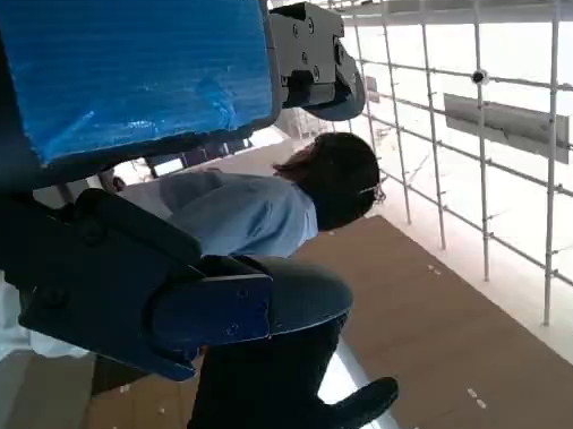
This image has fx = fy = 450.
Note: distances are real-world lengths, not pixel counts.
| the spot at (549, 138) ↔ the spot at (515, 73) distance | 0.4 m |
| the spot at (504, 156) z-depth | 3.0 m |
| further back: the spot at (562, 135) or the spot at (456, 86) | the spot at (456, 86) |
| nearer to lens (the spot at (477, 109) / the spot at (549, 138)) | the spot at (549, 138) |
